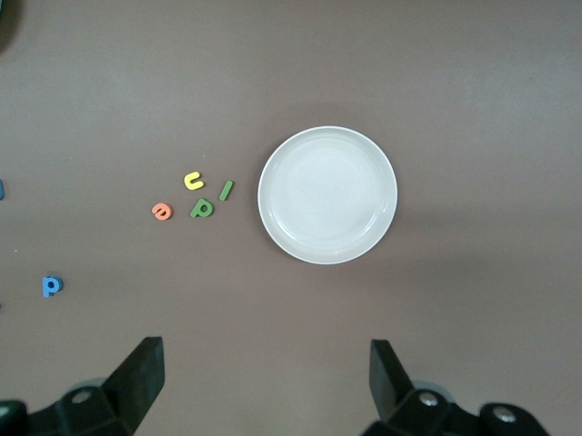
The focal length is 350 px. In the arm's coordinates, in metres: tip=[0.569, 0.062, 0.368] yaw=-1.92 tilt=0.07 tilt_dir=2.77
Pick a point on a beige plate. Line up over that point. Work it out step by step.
Beige plate: pixel (327, 194)
Where the gripper would land: (283, 214)
Offset right in the image ≈ 0.065 m
Offset up in the image ≈ 0.028 m
Image right, in the arm's axes = (cos(yaw), sin(yaw)) = (cos(-1.92), sin(-1.92)) = (-0.342, -0.940)
Image up, in the arm's axes = (-sin(yaw), cos(yaw)) = (0.940, -0.342)
Move = offset right * image right + offset up * image up = 0.065 * (-0.342, -0.940) + 0.028 * (0.940, -0.342) = (0.004, -0.071) m
New position = tip + move = (0.569, 0.062) + (0.004, -0.071) = (0.573, -0.009) m
Length of the move = sqrt(0.004^2 + (-0.071)^2) = 0.071 m
Lined up to begin with (within 0.02 m)? 0.071 >= 0.02, so no
